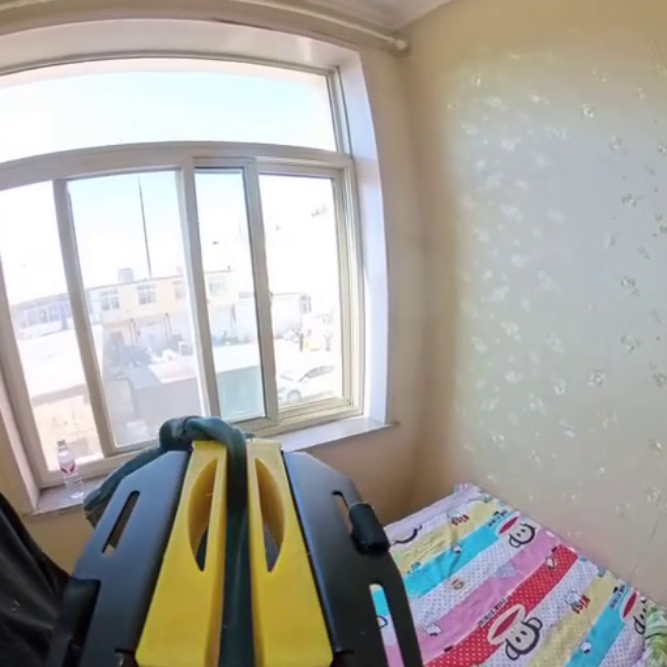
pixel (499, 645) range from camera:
1.0 meters
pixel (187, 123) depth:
1.5 meters
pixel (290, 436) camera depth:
1.7 meters
